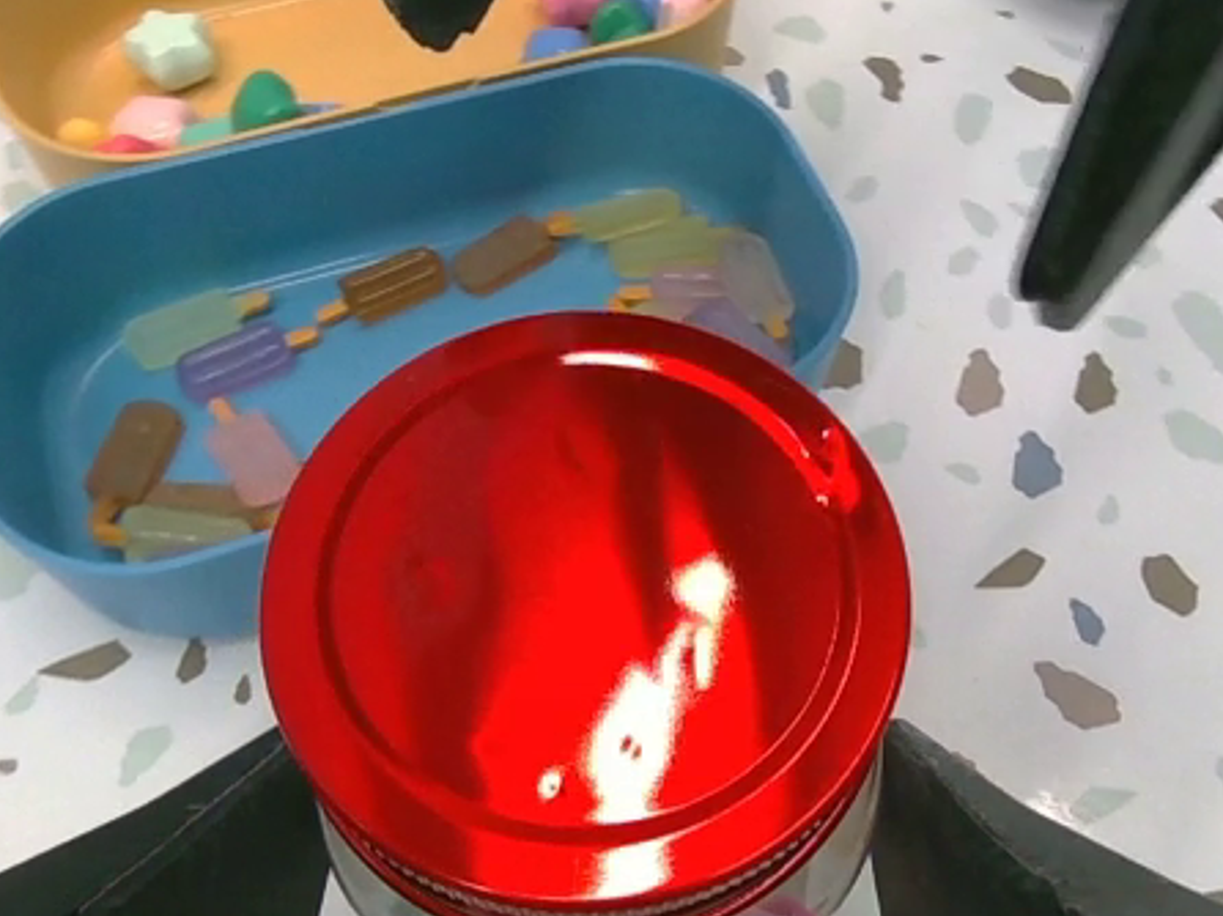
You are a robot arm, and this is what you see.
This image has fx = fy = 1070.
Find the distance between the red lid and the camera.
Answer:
101 mm
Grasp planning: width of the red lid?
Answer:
60 mm
